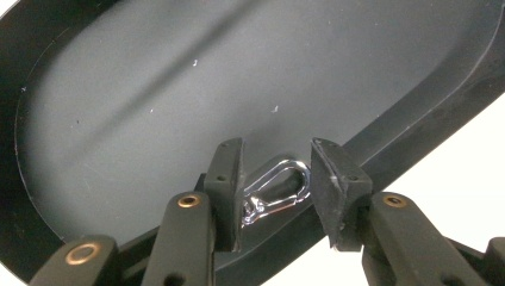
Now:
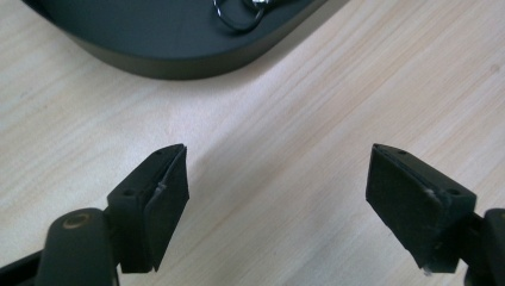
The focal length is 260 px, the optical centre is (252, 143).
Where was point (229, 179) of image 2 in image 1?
out of view
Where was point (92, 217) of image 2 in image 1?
on the gripper
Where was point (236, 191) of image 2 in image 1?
out of view
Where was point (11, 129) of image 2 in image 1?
out of view
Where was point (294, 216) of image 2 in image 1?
out of view
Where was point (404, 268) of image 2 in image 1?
out of view
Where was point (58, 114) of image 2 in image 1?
out of view
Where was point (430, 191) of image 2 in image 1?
on the gripper
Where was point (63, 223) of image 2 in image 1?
on the gripper
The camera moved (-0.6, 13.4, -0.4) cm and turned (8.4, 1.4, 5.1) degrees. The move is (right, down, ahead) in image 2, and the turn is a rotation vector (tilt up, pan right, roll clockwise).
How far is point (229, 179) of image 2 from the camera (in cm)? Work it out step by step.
In image 1: out of view, so can't triangulate
Depth by eye ≈ 13.4 cm
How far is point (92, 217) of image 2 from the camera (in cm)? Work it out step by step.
In image 1: it moves with the camera, so can't triangulate
Depth by eye ≈ 6.2 cm
